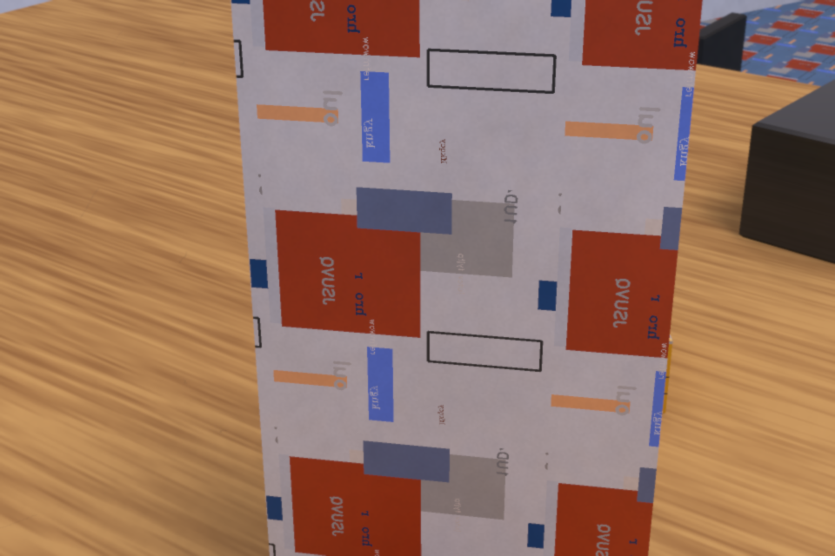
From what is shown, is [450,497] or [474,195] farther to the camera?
[450,497]

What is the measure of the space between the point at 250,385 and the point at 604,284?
207 millimetres

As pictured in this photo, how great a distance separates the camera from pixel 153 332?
45.9 cm

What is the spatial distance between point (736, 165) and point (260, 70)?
414mm

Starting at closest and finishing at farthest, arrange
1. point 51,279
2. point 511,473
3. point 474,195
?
point 474,195, point 511,473, point 51,279

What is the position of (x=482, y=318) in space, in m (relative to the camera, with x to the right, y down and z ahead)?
(0.013, 0.008, 0.252)

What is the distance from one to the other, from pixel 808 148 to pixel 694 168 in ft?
0.358

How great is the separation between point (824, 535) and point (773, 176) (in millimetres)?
198

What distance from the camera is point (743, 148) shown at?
0.627m

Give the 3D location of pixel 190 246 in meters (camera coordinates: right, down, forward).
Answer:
(-0.095, -0.013, 0.526)

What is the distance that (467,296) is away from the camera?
0.250 metres

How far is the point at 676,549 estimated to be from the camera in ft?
1.137

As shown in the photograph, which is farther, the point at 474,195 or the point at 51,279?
the point at 51,279

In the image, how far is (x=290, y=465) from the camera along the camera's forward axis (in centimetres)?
27.6

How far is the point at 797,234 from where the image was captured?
0.513m

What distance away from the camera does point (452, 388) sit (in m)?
0.260

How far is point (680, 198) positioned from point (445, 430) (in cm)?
7.1

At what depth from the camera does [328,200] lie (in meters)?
0.246

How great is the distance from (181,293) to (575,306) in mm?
270

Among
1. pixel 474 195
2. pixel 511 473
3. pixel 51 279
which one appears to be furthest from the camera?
pixel 51 279

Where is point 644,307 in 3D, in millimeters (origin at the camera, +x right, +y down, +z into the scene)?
(44, 6, 244)

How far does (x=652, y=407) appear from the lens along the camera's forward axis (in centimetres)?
25.4

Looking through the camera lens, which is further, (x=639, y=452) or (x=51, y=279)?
(x=51, y=279)
